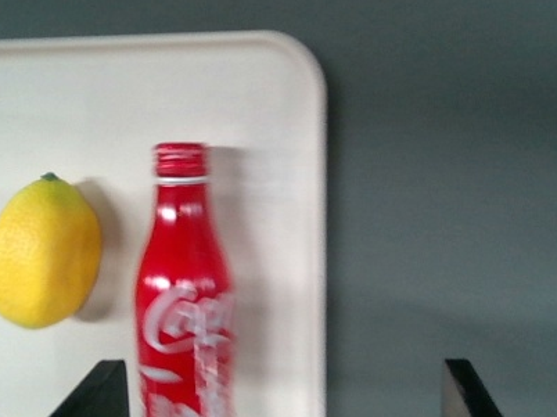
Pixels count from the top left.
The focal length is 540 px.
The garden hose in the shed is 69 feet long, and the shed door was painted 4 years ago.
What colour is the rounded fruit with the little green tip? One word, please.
Yellow
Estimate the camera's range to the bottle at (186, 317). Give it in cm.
25.6
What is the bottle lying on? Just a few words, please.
On a pale tray
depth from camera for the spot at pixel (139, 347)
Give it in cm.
26.3
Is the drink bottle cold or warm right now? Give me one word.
Unknown
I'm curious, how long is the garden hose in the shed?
The garden hose in the shed is 69 feet long.
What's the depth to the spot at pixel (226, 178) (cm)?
32.2
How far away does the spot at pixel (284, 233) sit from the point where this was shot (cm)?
31.8
